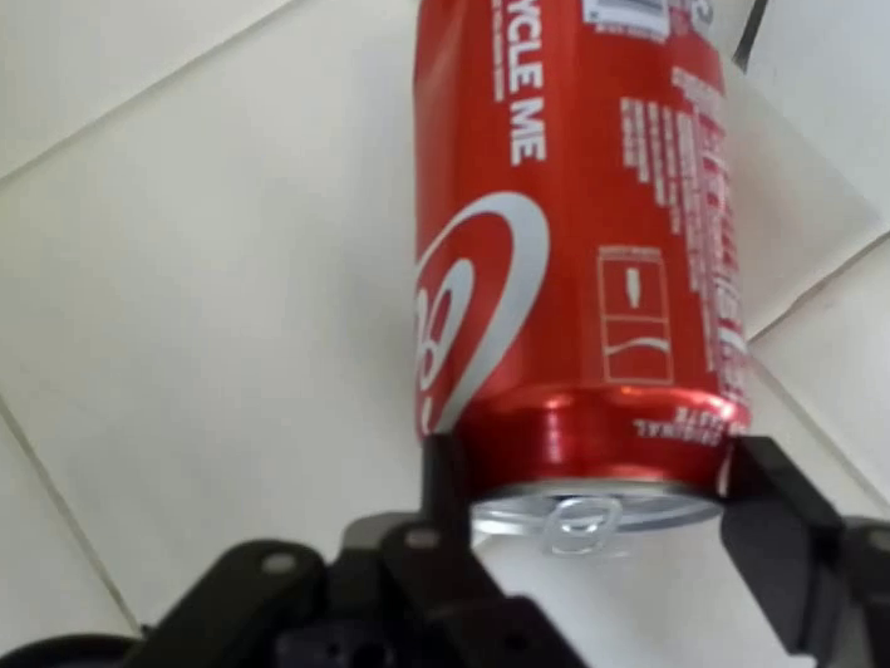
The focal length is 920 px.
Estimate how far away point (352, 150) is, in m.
0.25
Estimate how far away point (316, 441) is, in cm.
22.6
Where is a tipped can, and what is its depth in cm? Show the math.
Pixel: (579, 212)
Edges: (416, 235), (731, 233)
Size in the image = sqrt((731 - 416)^2 + (235 - 233)^2) = 315 px
Actual size: about 6.0 cm
Distance from the camera = focal length * actual size / size in the image = 920 * 6.0 / 315 = 17.5 cm
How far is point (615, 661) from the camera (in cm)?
20.5
